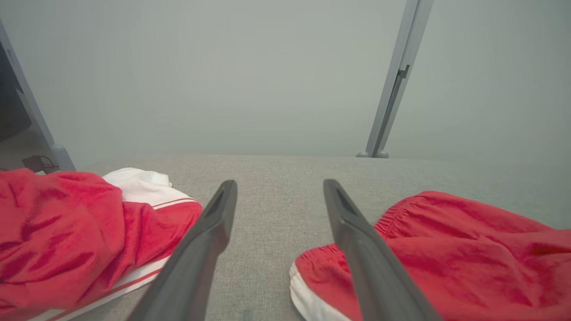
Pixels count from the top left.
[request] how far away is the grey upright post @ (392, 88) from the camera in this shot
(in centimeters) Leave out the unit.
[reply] 61.8
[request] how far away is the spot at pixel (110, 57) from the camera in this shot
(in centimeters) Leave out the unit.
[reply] 52.0
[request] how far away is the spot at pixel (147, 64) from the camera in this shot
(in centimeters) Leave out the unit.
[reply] 53.7
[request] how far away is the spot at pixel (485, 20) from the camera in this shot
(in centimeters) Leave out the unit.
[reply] 53.0
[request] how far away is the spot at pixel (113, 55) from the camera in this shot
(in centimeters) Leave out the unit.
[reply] 51.9
